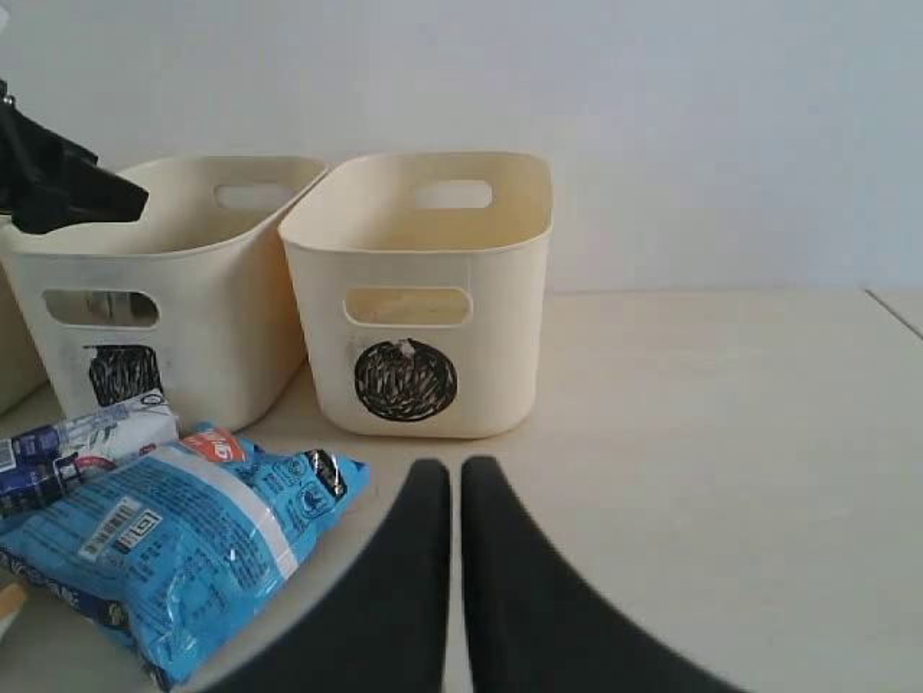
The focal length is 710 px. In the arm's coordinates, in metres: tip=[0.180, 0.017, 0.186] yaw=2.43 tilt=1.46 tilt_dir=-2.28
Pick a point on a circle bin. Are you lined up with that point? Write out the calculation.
Circle bin: pixel (398, 256)
Spot straight below the gripper: below the image
Gap right in the image: about -0.034 m
Gap up in the image: about 0.290 m
Image right, in the arm's axes = (cos(yaw), sin(yaw)) = (cos(2.43), sin(2.43)) = (-0.757, 0.653)
Image up, in the arm's axes = (-sin(yaw), cos(yaw)) = (-0.653, -0.757)
Move = gap right * image right + gap up * image up = -0.034 * (-0.757, 0.653) + 0.290 * (-0.653, -0.757) = (-0.164, -0.242) m
Goal = tip + move = (0.180, 0.017) + (-0.164, -0.242) = (0.016, -0.225) m
Length of the move = sqrt((-0.164)^2 + (-0.242)^2) = 0.292 m
Lined up (within 0.02 m)? 0.292 >= 0.02, so no
